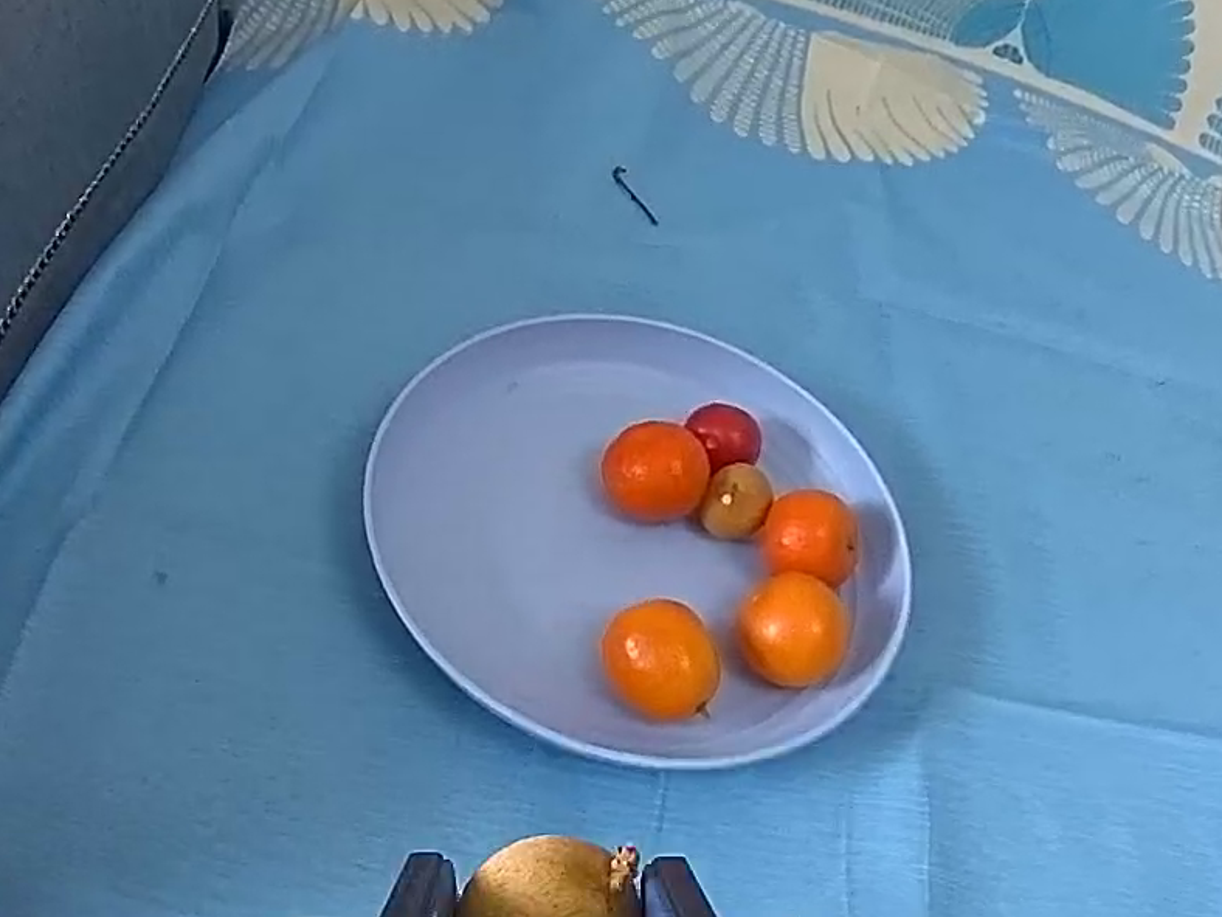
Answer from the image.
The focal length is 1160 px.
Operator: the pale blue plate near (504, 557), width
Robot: Somewhere near 195 mm.
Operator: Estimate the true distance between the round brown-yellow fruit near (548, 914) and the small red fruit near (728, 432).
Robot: 320 mm
